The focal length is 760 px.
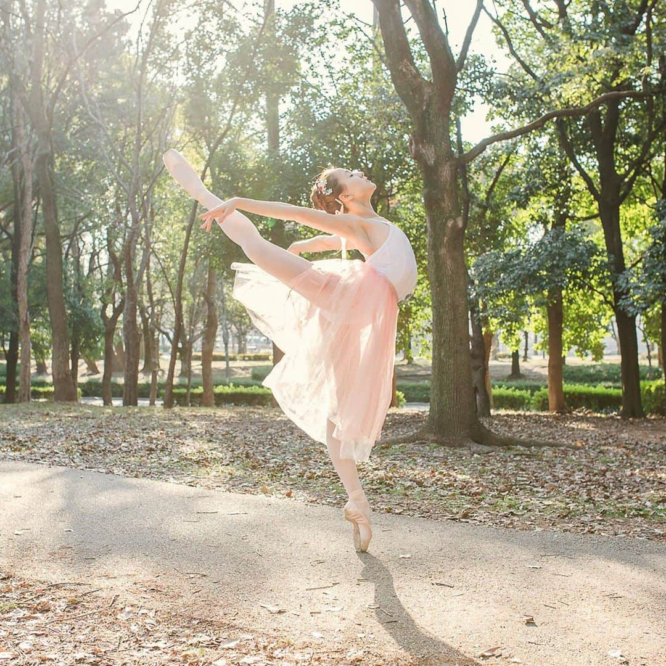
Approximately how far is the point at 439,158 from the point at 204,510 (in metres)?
6.65

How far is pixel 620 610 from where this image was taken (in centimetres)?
365

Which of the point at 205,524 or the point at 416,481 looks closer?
the point at 205,524

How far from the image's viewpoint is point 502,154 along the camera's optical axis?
1703 cm

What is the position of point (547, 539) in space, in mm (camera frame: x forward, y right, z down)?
(4996, 1414, 1357)

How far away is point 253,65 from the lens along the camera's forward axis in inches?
721

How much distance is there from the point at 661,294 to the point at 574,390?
22.8 feet

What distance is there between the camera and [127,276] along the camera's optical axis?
20328mm

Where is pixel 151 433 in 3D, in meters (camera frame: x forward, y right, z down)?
(11.88, -2.84, 1.58)

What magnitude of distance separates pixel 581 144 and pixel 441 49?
8.25m

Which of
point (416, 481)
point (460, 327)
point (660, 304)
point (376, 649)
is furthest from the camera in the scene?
point (660, 304)

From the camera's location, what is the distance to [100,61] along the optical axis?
821 inches

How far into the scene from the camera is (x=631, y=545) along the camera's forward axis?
15.9 feet

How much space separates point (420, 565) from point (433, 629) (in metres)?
0.97

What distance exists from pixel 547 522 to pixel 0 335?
20.6 metres

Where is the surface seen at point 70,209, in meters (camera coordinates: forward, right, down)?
(25.52, -8.82, -4.15)

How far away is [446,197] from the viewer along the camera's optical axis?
35.0ft

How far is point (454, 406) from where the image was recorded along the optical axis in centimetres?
1093

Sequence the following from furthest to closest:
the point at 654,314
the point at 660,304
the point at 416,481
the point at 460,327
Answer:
the point at 654,314 → the point at 660,304 → the point at 460,327 → the point at 416,481

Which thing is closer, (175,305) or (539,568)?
(539,568)

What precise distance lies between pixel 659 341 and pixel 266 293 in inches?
852

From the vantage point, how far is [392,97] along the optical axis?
16078 millimetres

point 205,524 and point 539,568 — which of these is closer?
point 539,568
